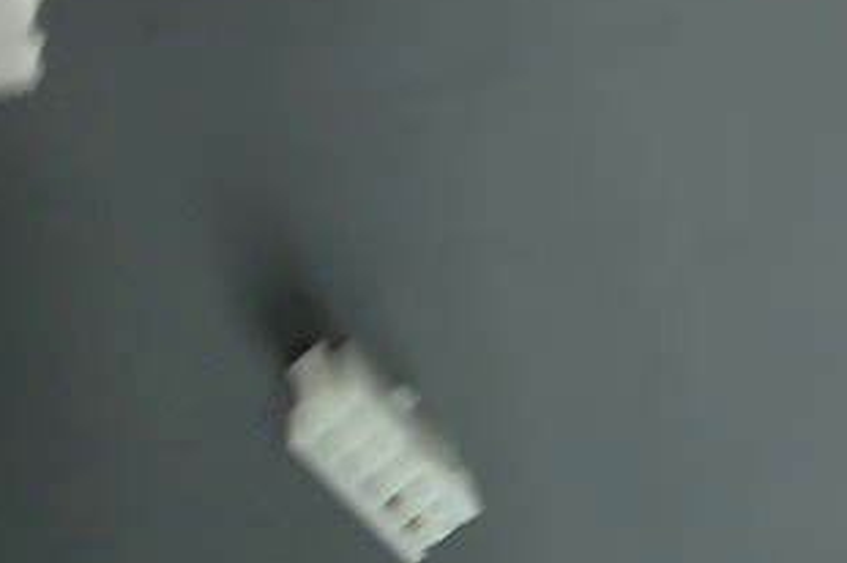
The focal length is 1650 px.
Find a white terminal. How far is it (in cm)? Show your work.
Position in the image: (362, 435)
Endpoints: (293, 364), (459, 527)
Apparent size = √((459 − 293)² + (527 − 364)²) = 233 px
True size ≈ 3.2 cm
Depth = focal length × true size / apparent size = 1650 × 3.2 / 233 = 22.7 cm
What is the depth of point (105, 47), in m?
0.215
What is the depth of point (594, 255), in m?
0.234
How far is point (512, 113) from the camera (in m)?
0.225
